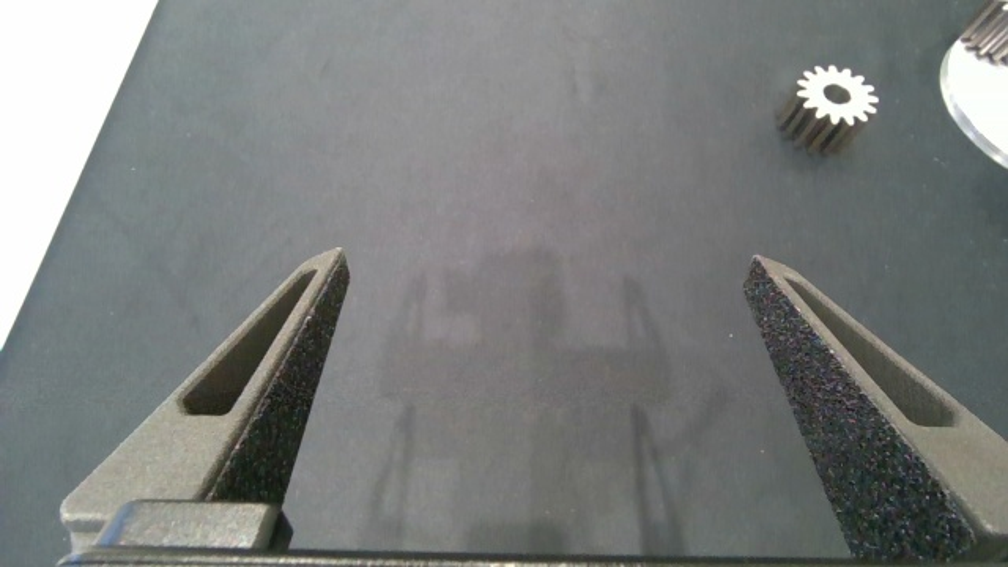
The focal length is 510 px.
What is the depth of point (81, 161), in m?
0.293
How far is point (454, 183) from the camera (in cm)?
28.5
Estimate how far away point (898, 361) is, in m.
0.089
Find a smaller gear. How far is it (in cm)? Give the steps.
Position in the image: (824, 115)
Edge pixels: (797, 83), (856, 133)
Apparent size = sqrt((856 - 797)**2 + (133 - 83)**2) = 77 px
Real size ~ 4.2 cm
Depth = focal length * real size / apparent size = 510 * 4.2 / 77 = 27.8 cm
